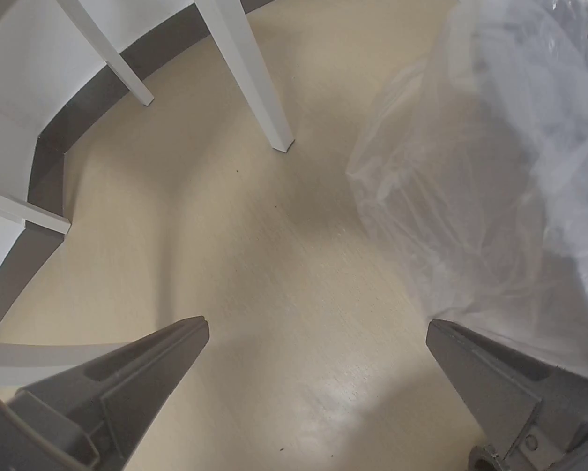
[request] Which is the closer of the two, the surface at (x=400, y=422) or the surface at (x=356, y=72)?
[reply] the surface at (x=400, y=422)
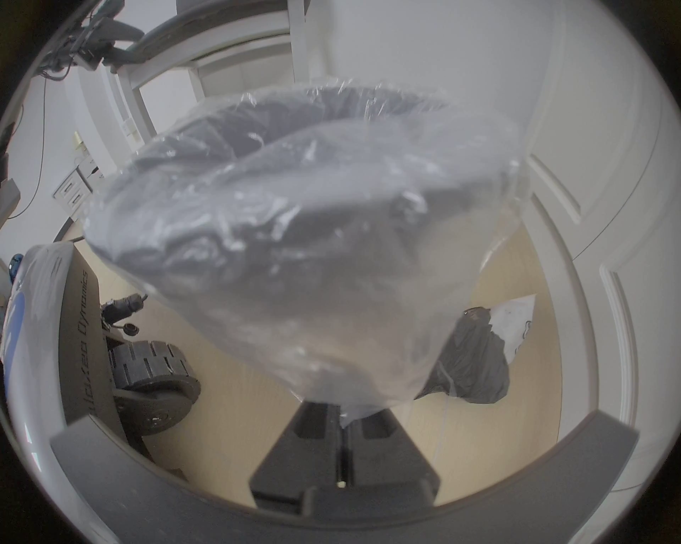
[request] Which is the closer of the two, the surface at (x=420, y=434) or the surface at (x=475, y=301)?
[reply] the surface at (x=420, y=434)
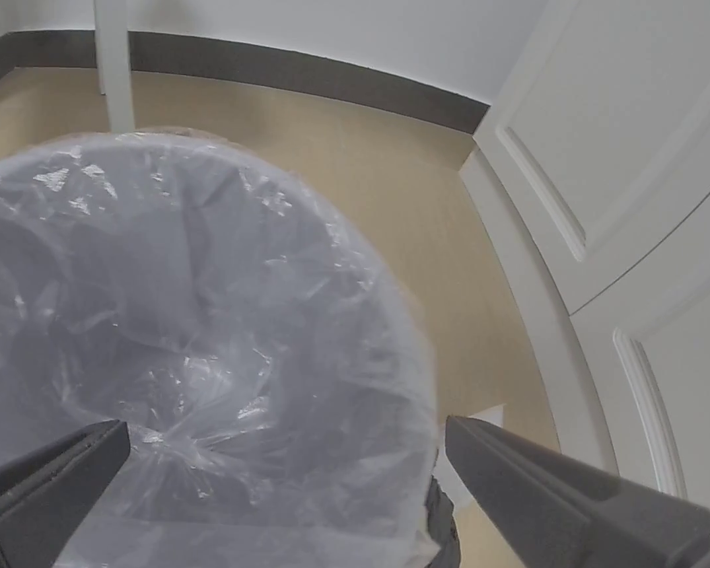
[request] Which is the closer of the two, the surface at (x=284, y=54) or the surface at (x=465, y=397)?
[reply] the surface at (x=465, y=397)
